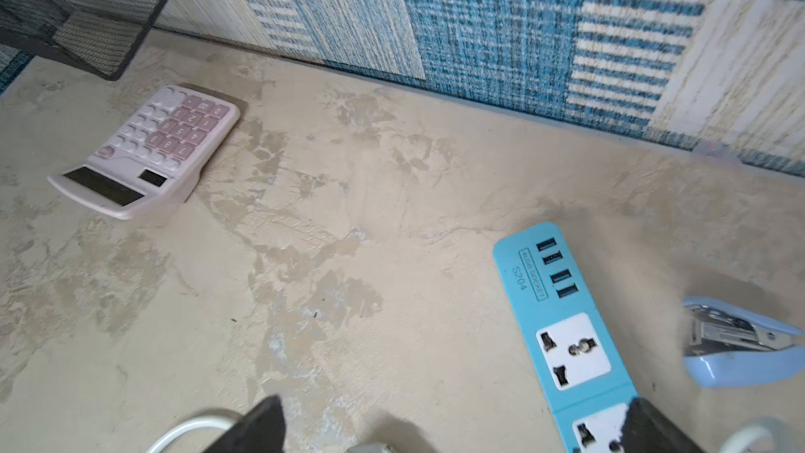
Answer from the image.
| left/right shift for the blue power strip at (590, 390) | right by 78 mm |
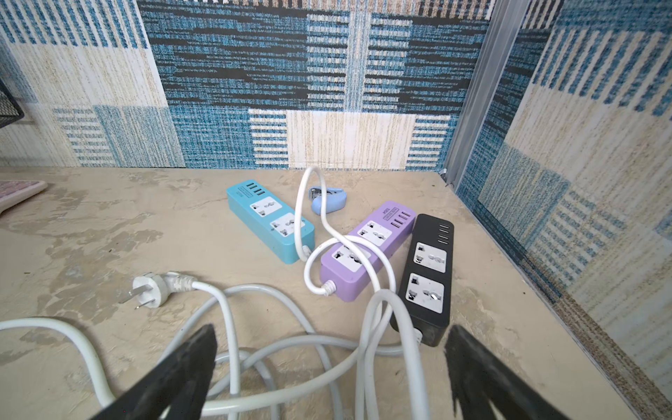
| left/right shift for the blue power strip | left by 103 mm |
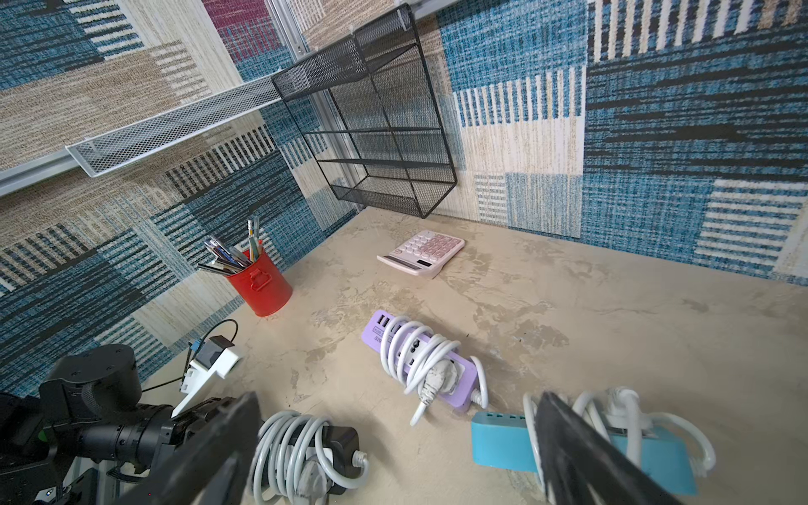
| left/right shift for the power strip at (458, 397) | right by 64 mm |
